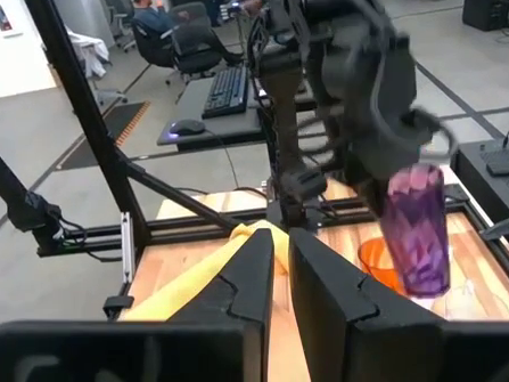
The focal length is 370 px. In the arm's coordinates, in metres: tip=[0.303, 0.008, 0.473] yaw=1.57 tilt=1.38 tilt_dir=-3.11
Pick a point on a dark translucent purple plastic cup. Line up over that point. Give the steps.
Dark translucent purple plastic cup: at (413, 216)
Spot straight below the gripper: below the image
Gap right in the image ≈ 0.143 m
Gap up in the image ≈ 0.247 m
Image right, in the arm's axes = (cos(yaw), sin(yaw)) = (cos(1.57), sin(1.57)) = (0.001, 1.000)
Image up, in the arm's axes = (-sin(yaw), cos(yaw)) = (-1.000, 0.001)
Move = gap right × image right + gap up × image up = 0.143 × (0.001, 1.000) + 0.247 × (-1.000, 0.001) = (-0.247, 0.143) m
Goal = tip + move = (0.303, 0.008) + (-0.247, 0.143) = (0.056, 0.151) m
Length of the move = √((-0.247)² + 0.143²) = 0.285 m
Already lined up (within 0.02 m)? 0.285 ≥ 0.02, so no
